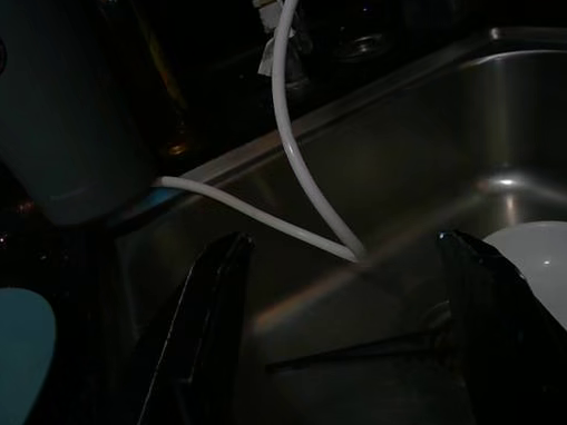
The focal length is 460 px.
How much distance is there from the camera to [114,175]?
37.4 cm

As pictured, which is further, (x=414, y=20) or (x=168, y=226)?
(x=414, y=20)

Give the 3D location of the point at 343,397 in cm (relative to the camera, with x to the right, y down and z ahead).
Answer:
(5.6, 17.0, 41.9)

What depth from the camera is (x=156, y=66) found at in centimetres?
40.8

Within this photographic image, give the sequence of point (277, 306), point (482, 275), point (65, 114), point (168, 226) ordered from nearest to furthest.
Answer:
1. point (482, 275)
2. point (65, 114)
3. point (168, 226)
4. point (277, 306)

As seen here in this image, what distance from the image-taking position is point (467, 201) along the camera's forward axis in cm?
54.9

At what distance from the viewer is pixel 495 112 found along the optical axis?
518 mm

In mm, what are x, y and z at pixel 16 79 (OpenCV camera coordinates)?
(-184, -92, 322)

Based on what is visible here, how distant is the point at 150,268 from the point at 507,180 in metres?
0.422

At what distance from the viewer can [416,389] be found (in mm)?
405

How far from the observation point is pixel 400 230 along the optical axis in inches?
21.19

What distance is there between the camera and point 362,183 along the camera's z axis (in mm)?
500

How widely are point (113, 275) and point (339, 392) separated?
8.96 inches

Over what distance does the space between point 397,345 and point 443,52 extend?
33.1 centimetres

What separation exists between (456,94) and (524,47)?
90mm

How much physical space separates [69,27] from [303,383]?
0.362 m

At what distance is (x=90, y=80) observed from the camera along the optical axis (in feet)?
1.155

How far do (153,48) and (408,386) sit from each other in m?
0.380

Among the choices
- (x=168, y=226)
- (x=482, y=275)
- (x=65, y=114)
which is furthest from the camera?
(x=168, y=226)

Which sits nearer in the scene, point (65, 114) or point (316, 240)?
point (65, 114)

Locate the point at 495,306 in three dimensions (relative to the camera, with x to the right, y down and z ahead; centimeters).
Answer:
(3.7, 1.6, 7.7)

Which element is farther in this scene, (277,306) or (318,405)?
(277,306)

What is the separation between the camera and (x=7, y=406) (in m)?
0.233
